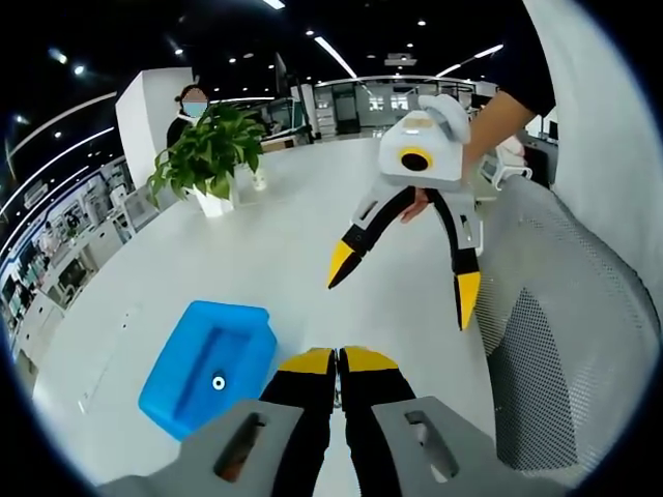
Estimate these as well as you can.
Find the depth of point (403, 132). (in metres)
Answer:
0.147
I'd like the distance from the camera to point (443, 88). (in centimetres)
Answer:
421.3
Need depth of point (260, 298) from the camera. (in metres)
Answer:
0.302
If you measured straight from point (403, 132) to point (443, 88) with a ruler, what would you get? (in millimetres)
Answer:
6603
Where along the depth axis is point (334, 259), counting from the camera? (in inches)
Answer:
8.7
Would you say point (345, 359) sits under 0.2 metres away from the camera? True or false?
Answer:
true
